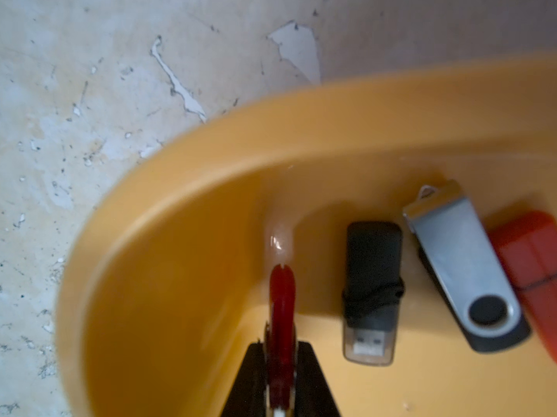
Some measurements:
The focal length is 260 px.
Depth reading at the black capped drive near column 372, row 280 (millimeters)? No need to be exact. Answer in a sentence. I'd say 90 mm.
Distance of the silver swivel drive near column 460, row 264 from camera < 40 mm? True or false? False
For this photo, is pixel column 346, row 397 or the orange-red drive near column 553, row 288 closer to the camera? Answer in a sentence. The orange-red drive near column 553, row 288 is closest.
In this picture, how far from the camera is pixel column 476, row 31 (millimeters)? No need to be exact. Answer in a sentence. It's about 73 mm away.
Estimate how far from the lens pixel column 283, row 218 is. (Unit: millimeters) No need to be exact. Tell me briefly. About 95 mm.
